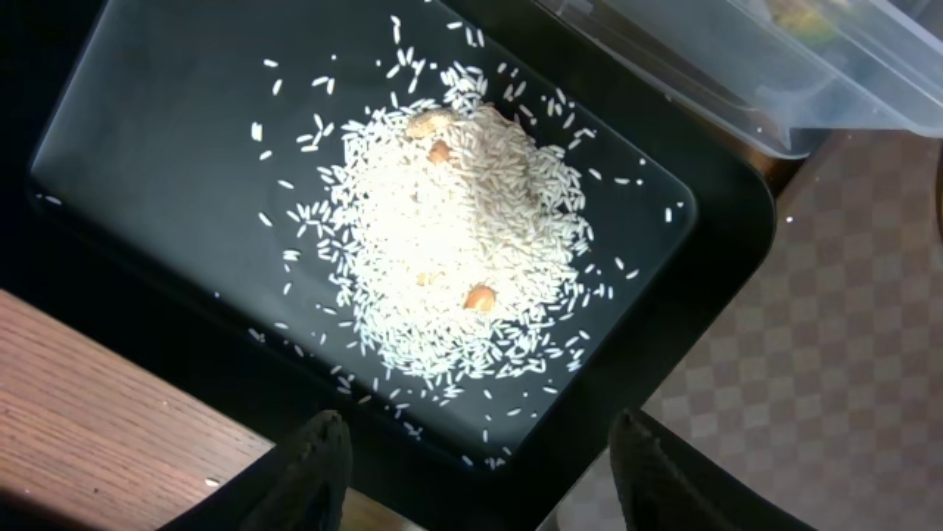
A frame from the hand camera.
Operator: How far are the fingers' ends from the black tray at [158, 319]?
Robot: 17 cm
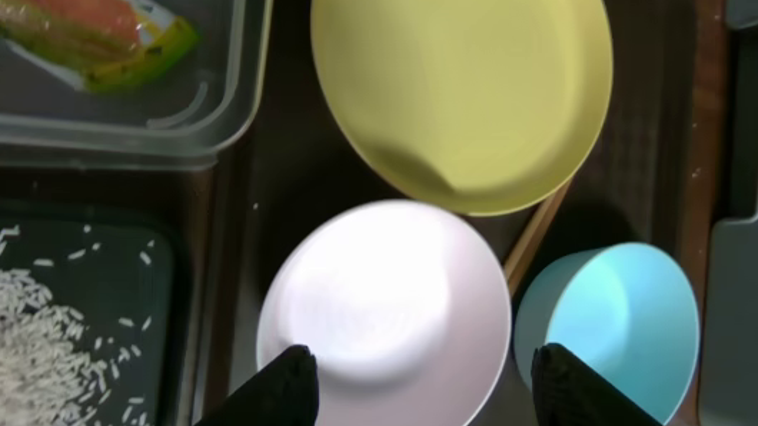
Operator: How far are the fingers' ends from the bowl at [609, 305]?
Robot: 26 cm
